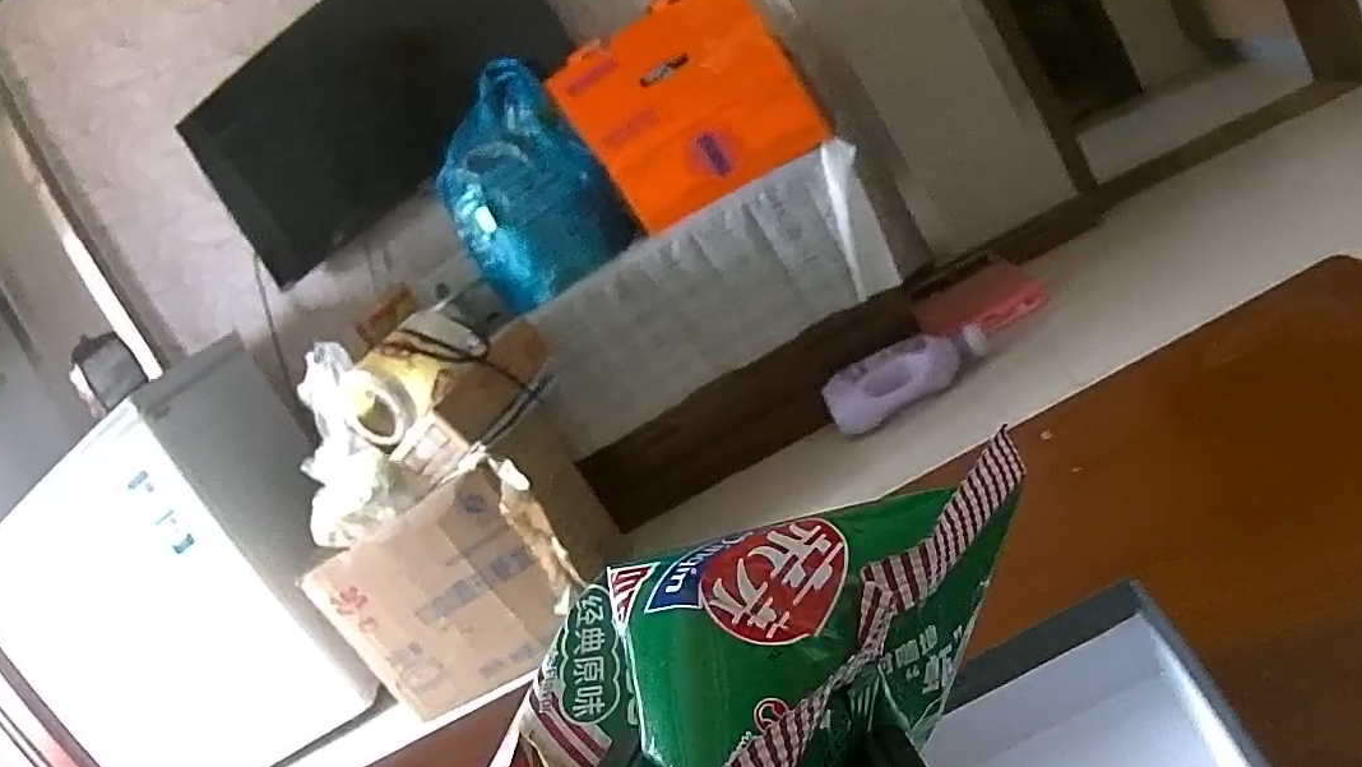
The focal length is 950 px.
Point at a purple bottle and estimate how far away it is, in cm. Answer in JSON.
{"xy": [886, 382], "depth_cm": 178.3}
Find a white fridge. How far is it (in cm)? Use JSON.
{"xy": [143, 595], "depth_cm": 179.2}
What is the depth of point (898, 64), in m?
2.03
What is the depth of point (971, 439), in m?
1.58
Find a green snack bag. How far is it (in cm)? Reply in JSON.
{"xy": [753, 652], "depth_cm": 11.9}
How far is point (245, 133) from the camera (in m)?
1.94
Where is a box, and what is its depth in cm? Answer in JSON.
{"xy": [689, 105], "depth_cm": 167.5}
